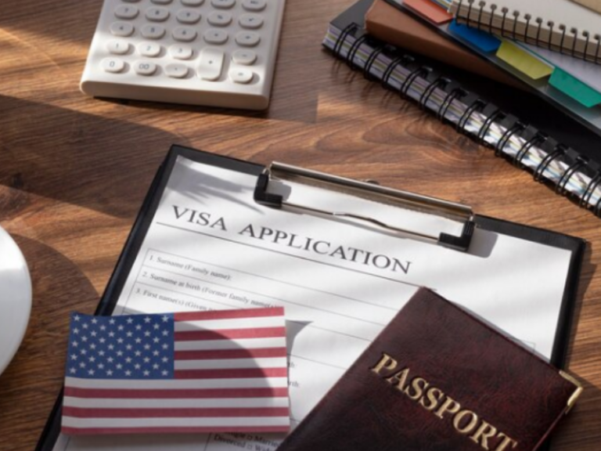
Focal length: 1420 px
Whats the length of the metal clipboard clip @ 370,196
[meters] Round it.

approx. 0.11 m

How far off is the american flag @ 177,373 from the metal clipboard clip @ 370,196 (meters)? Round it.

approx. 0.14 m

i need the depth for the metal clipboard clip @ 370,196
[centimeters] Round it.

approx. 72 cm

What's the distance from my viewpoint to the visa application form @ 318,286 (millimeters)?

approx. 687 mm

